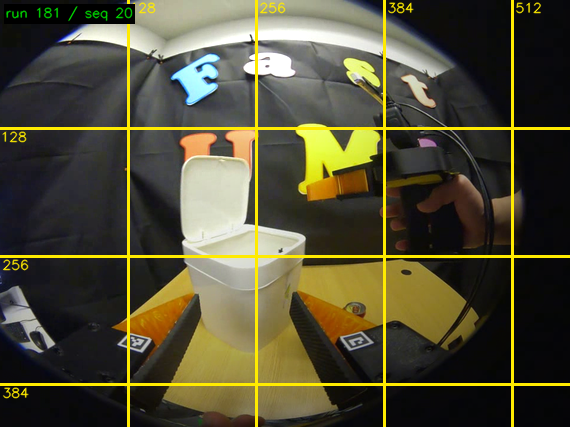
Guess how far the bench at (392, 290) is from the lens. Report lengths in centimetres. Looking through the camera, the bench at (392, 290) is about 57.5 centimeters away.
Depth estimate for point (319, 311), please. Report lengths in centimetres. Measured from the camera, point (319, 311) is 11.4 centimeters away.
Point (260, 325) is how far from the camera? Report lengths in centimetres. Point (260, 325) appears at a camera distance of 30.5 centimeters.
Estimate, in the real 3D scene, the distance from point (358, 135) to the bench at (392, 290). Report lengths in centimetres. A string stretched from point (358, 135) to the bench at (392, 290) would measure 68.8 centimeters.
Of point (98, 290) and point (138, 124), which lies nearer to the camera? From the camera's viewpoint, the closer of point (98, 290) and point (138, 124) is point (98, 290).
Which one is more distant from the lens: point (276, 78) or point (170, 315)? Between point (276, 78) and point (170, 315), the one lying at greater depth is point (276, 78).
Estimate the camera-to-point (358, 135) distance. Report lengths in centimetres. Point (358, 135) has a depth from the camera of 68.2 centimeters.
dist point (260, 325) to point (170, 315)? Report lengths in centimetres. A straight line from point (260, 325) to point (170, 315) would be 27.8 centimeters long.
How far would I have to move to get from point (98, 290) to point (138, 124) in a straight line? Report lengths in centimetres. The vector from point (98, 290) to point (138, 124) has a length of 89.1 centimeters.
